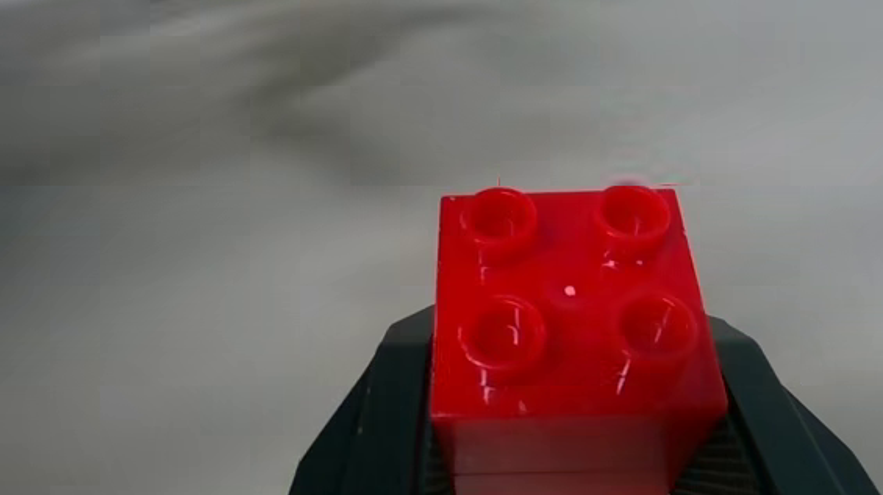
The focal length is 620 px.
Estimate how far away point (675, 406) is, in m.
0.065
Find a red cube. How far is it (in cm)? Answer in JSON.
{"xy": [579, 392], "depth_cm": 6.6}
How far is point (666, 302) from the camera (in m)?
0.068
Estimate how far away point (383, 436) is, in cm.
6.4
